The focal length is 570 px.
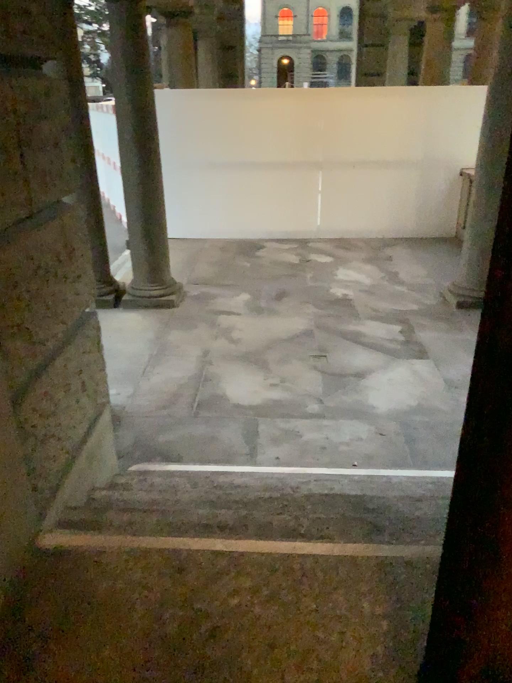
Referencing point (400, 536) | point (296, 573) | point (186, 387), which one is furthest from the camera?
point (186, 387)

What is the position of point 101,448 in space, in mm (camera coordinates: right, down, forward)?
(-781, 581, 2877)

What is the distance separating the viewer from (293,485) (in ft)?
9.53

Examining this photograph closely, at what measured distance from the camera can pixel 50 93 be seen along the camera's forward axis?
2127 mm

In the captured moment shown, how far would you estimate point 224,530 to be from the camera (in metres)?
2.12

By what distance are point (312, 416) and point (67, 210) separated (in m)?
2.41

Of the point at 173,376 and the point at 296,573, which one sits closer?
the point at 296,573

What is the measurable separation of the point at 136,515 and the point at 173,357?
2745 millimetres

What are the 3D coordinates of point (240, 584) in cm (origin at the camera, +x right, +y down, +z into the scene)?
(-5, 78, 177)

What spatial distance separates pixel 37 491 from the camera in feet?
6.66

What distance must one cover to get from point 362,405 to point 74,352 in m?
2.41

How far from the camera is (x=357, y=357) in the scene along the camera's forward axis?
4.91 metres

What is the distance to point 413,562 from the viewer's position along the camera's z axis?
6.03 ft

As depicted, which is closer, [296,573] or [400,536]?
[296,573]

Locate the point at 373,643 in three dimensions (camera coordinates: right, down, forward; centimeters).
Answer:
(33, 86, 158)

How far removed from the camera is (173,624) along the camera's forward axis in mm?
1629

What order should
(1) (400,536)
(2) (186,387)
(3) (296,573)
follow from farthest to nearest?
1. (2) (186,387)
2. (1) (400,536)
3. (3) (296,573)

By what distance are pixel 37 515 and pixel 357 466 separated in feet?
6.60

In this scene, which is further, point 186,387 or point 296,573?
point 186,387

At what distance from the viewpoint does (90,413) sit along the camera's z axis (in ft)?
8.59

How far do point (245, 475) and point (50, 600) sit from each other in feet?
5.11

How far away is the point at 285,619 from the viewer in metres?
1.65

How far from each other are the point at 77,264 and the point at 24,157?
0.60 metres
